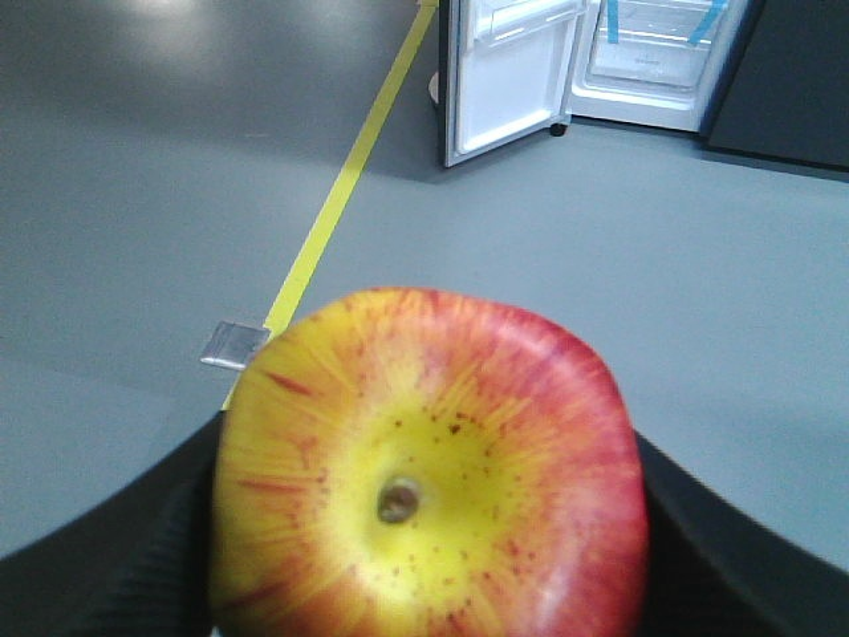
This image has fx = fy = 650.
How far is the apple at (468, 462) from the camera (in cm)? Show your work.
Actual size: about 6.1 cm
Endpoints: (218, 462), (640, 462)
Apparent size = 640 - 218 = 422 px
Depth = focal length * actual size / apparent size = 650 * 6.1 / 422 = 9.4 cm
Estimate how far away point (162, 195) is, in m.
1.73
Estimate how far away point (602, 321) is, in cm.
145.1
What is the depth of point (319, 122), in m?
1.91
